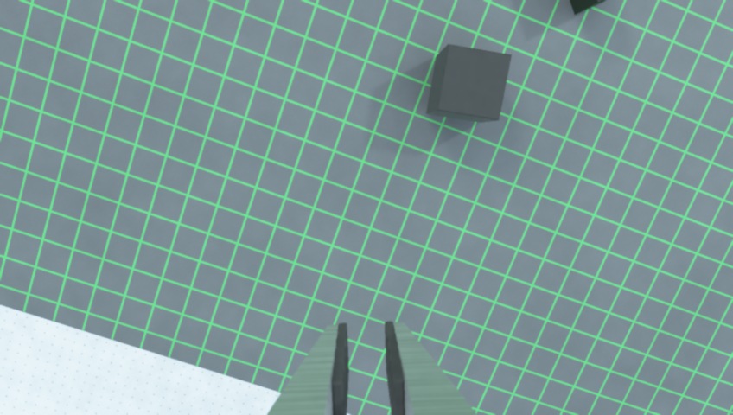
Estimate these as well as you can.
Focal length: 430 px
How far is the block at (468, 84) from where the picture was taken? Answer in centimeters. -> Looks like 19.0 cm.
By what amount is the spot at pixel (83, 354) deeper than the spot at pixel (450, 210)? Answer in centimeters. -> Approximately 93.3 cm.
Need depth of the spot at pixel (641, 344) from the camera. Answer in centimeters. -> Roughly 24.5 cm.
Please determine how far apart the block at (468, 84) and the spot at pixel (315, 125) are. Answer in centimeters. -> Roughly 7.8 cm.
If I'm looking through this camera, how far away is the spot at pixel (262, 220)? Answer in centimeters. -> 22.6 cm.
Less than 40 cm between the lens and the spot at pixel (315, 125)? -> Yes.
